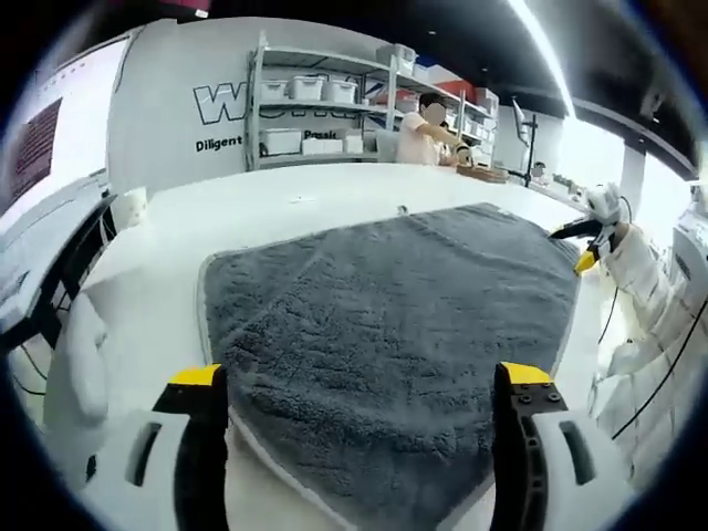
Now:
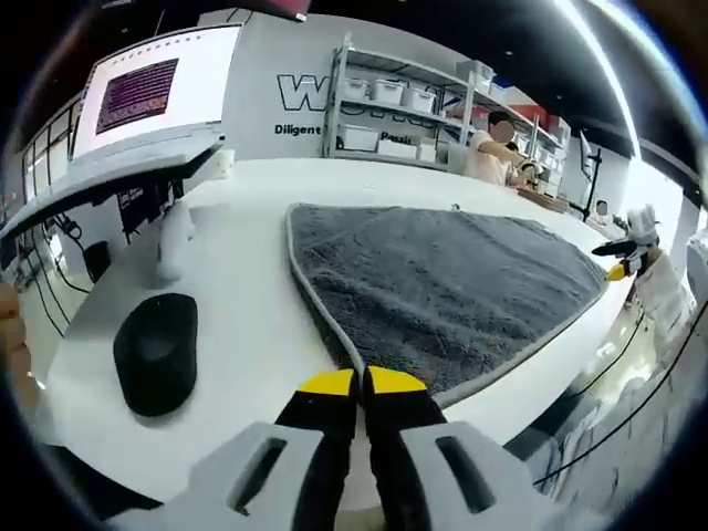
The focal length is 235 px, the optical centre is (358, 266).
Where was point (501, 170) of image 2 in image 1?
[435, 150]
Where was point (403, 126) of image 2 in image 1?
[326, 121]
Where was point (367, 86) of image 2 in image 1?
[286, 86]
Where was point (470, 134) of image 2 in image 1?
[398, 119]
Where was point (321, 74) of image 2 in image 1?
[237, 80]
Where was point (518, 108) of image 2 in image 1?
[443, 86]
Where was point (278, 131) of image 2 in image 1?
[199, 148]
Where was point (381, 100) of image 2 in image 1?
[301, 97]
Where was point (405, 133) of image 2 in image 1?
[329, 128]
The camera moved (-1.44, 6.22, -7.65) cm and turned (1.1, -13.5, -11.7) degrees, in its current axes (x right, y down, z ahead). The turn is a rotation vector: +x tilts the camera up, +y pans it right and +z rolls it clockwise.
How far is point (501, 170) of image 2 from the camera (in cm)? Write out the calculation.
In image 1: (435, 150)
Lens distortion: too large to triangulate
Depth by eye: about 139.8 cm
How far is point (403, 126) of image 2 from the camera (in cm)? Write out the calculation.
In image 1: (326, 121)
Lens distortion: too large to triangulate
Depth by eye: about 263.9 cm
